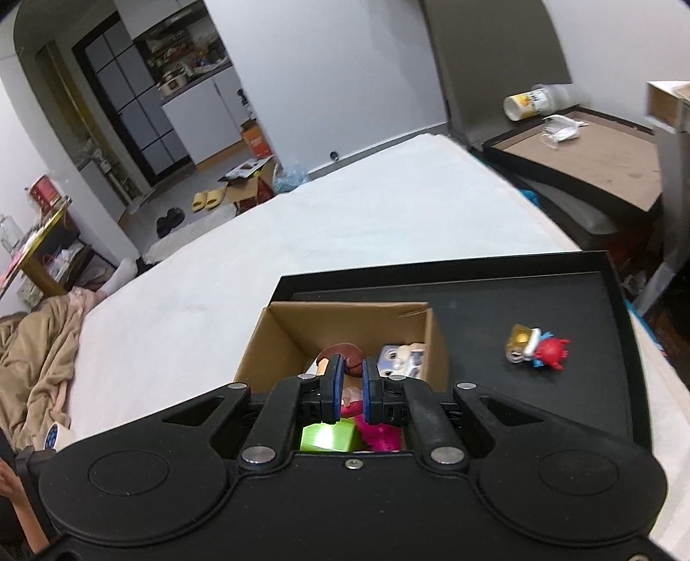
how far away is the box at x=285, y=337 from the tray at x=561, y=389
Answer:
0.275m
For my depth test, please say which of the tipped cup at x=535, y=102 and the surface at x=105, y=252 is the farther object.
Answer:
the surface at x=105, y=252
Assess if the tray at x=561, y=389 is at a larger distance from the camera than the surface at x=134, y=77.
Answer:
no
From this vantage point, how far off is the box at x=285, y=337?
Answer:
0.314m
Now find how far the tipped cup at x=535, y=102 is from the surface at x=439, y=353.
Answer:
0.678m
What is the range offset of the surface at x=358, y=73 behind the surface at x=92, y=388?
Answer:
0.800m
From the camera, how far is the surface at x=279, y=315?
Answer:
0.296m
